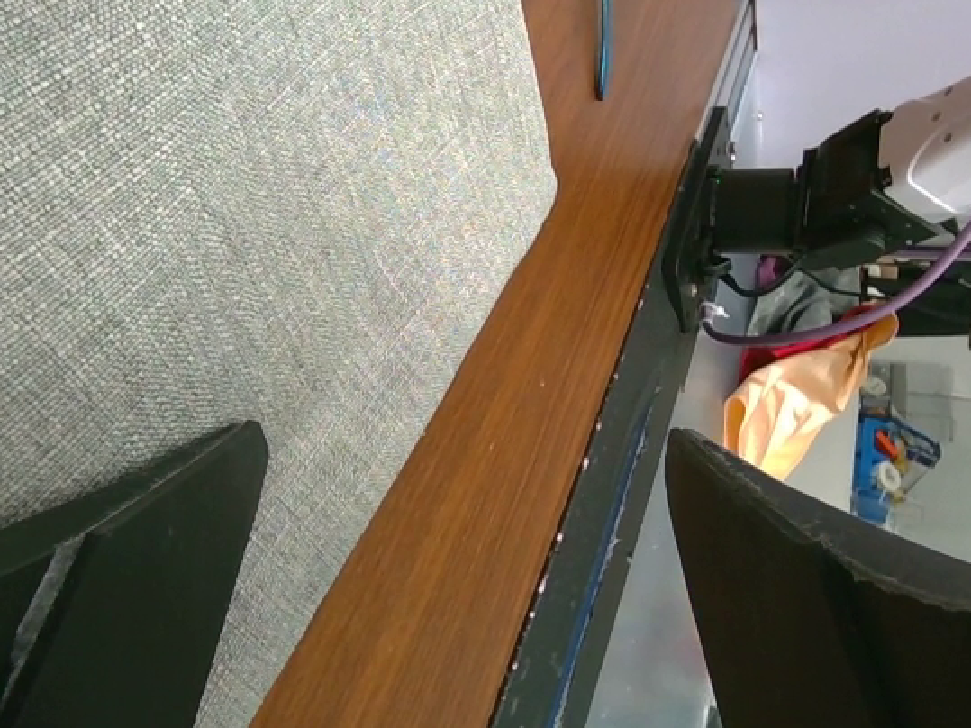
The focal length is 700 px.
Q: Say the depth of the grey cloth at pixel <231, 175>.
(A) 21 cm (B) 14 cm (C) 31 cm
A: (B)
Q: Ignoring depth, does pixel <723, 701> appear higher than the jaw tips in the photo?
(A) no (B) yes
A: (A)
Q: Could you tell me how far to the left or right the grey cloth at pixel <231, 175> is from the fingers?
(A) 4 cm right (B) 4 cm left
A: (B)
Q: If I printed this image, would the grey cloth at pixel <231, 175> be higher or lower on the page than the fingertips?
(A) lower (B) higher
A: (B)
